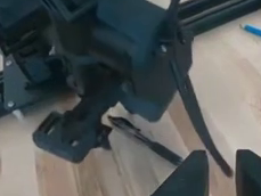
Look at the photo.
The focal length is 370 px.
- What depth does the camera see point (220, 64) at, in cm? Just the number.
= 50.3
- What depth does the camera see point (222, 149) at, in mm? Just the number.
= 401
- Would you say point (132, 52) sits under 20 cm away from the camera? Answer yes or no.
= No
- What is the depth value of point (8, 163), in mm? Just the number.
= 493
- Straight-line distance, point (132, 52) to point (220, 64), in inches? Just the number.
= 10.3
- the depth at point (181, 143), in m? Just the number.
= 0.428
